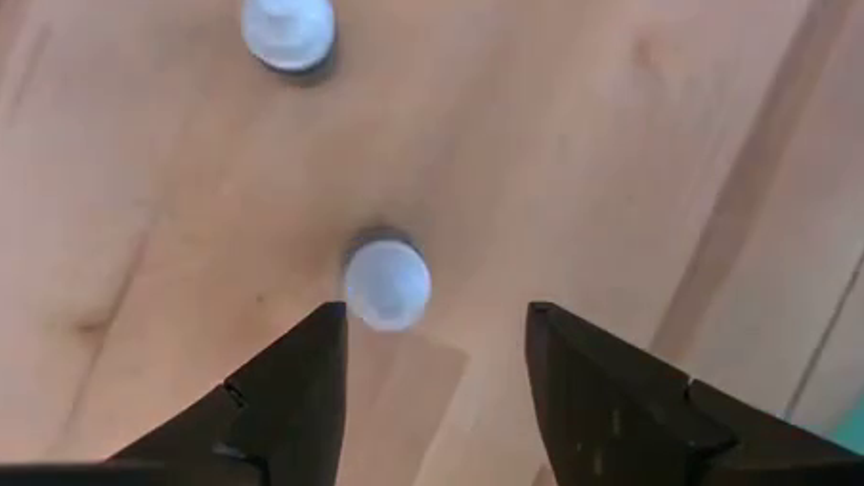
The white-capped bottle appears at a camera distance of 12.5 cm.
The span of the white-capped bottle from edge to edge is 1.7 cm.
